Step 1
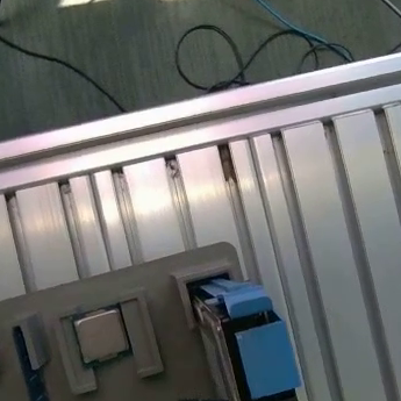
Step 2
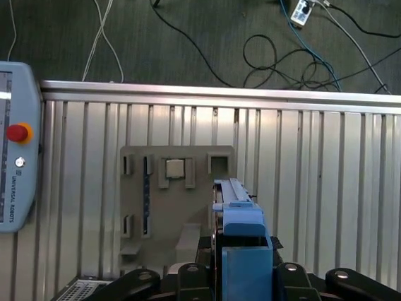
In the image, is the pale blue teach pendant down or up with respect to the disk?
up
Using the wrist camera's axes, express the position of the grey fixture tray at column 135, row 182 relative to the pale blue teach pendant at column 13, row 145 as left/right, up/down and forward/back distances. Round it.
right by 8 inches, down by 3 inches and forward by 1 inch
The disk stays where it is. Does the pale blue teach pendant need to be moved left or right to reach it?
right
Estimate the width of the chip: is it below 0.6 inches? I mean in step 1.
no
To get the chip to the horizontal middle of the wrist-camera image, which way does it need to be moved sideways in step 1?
right
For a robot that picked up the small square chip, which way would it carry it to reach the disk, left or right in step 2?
right
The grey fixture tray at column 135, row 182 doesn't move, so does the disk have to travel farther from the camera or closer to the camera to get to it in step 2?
farther
